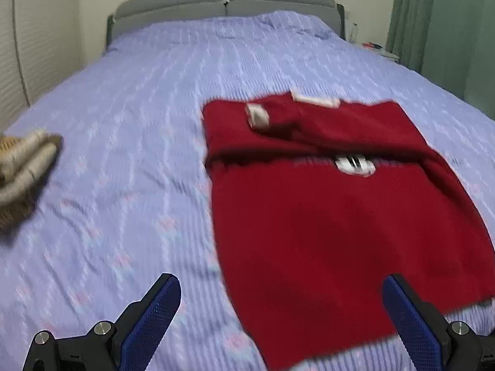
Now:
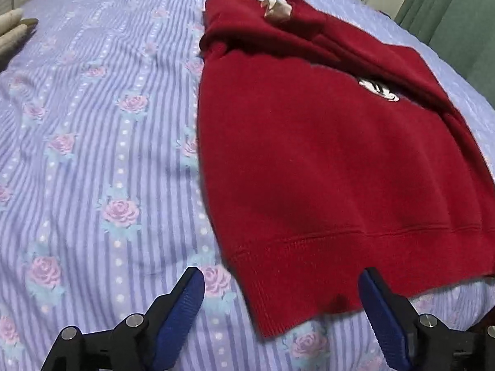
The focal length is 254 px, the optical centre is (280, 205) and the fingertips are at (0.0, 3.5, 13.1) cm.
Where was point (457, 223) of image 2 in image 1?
[434, 271]
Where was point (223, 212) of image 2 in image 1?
[239, 296]
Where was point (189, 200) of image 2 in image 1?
[217, 292]
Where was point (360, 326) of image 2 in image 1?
[345, 362]
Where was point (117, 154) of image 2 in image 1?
[164, 267]
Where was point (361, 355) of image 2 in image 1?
out of view
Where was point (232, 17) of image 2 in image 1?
[225, 136]
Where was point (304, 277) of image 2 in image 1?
[296, 333]
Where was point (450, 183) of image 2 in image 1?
[426, 235]
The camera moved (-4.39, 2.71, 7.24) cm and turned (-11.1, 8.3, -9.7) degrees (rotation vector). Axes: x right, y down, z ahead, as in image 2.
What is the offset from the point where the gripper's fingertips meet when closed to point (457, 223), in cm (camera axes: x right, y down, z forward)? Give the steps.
In image 1: (434, 271)
Lens distortion: too large to triangulate
Estimated depth ≈ 20.0 cm
Right of the camera ≈ 17.0 cm
Down from the camera ≈ 1.7 cm
From the fingertips = (right, down, depth) - fingertips = (17.0, 1.7, 20.0) - (0.0, 3.5, 13.1) = (17.0, -1.8, 6.9) cm
Between the fingers? no
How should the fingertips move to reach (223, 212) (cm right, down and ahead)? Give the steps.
In image 1: (239, 296)
Lens distortion: too large to triangulate
Estimated depth ≈ 13.8 cm
Right of the camera = (x - centre x) · depth / focal length = (223 - 280) · 13.8 / 254 = -3.1 cm
Down from the camera = (y - centre y) · depth / focal length = (212 - 205) · 13.8 / 254 = 0.4 cm
From the fingertips = (right, down, depth) - fingertips = (-3.1, 0.4, 13.8) - (0.0, 3.5, 13.1) = (-3.1, -3.1, 0.7) cm
Between the fingers? no
